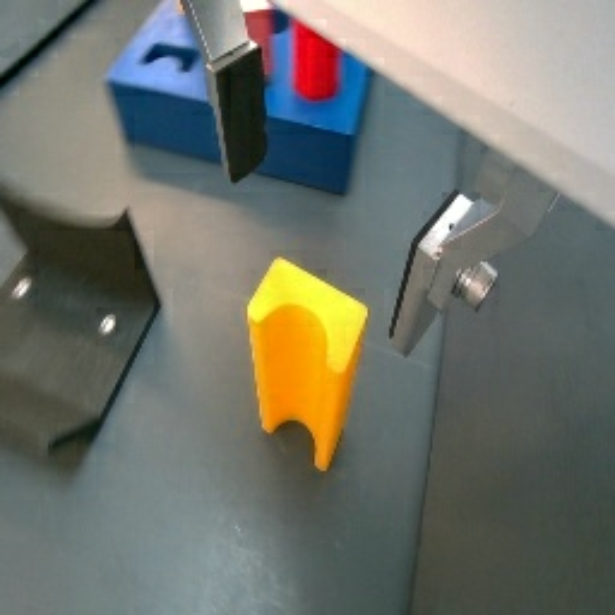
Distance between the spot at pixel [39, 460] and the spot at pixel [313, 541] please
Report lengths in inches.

6.9 in

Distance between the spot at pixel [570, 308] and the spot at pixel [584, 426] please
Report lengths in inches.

2.2 in

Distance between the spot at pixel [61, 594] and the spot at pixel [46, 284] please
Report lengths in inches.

6.6 in

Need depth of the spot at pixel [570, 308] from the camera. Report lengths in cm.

20.8 cm

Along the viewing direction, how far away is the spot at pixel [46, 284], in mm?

285 mm

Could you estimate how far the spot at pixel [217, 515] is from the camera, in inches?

8.7 in

